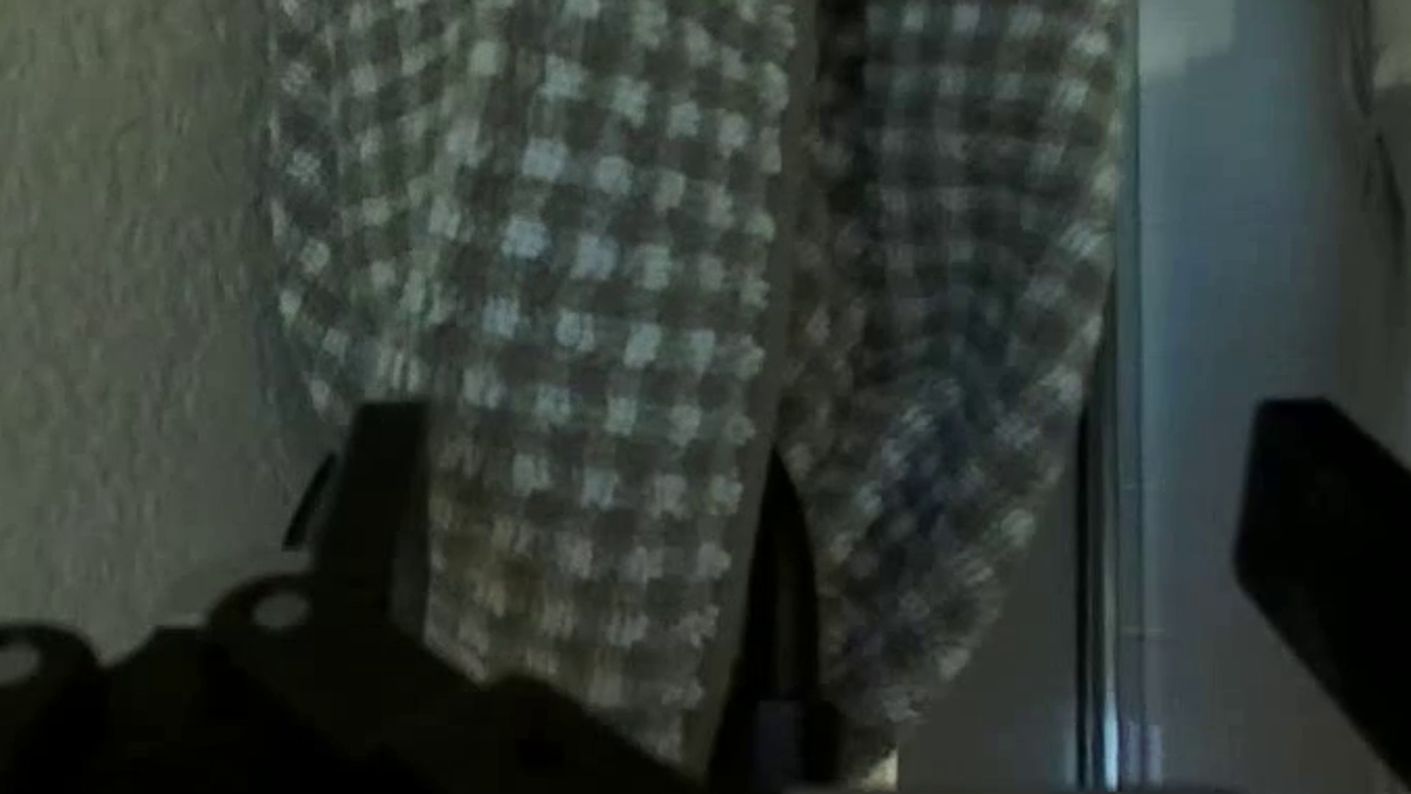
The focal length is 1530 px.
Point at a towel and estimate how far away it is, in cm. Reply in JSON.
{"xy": [701, 196], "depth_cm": 18.7}
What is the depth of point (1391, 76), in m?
0.87
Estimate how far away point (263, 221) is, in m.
0.24
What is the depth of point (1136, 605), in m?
0.88
